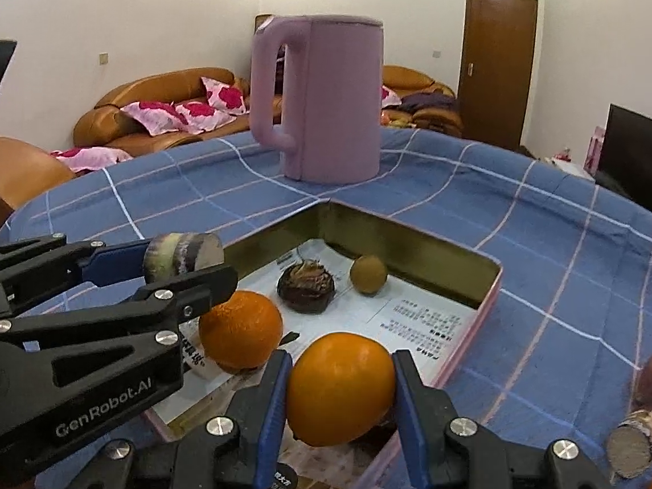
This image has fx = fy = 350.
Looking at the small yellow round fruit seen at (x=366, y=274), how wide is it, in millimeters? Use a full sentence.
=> The real width of the small yellow round fruit seen at (x=366, y=274) is roughly 25 mm.
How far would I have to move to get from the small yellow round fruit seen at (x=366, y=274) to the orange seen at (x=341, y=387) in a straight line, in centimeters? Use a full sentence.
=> The vector from the small yellow round fruit seen at (x=366, y=274) to the orange seen at (x=341, y=387) has a length of 14.5 cm.
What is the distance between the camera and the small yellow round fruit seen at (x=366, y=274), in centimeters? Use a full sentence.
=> The range from the camera to the small yellow round fruit seen at (x=366, y=274) is 23.7 cm.
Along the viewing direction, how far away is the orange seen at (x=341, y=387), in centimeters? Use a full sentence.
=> The orange seen at (x=341, y=387) has a depth from the camera of 9.7 cm.
